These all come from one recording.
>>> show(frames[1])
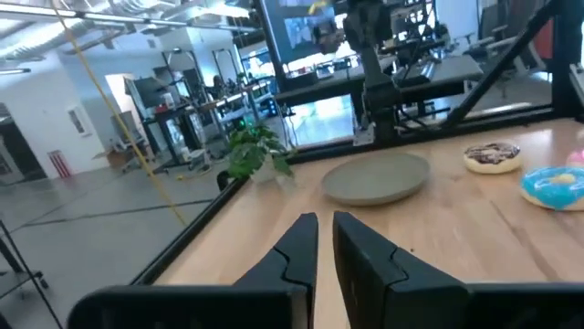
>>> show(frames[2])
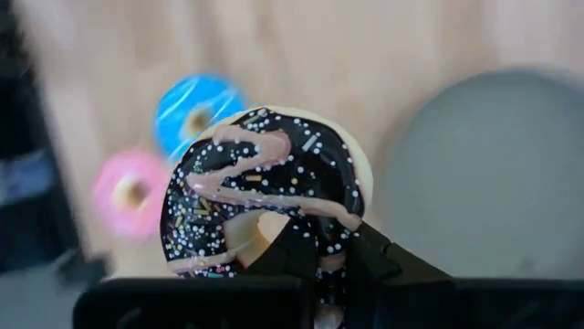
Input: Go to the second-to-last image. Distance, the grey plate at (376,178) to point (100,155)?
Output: about 563 cm
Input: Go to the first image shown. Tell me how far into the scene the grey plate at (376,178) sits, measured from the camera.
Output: about 57 cm
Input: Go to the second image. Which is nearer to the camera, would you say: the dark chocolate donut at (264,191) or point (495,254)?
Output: the dark chocolate donut at (264,191)
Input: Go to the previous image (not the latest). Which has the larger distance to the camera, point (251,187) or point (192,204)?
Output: point (192,204)
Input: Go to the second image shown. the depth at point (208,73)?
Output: about 27 cm
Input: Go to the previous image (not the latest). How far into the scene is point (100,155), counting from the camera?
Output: about 500 cm
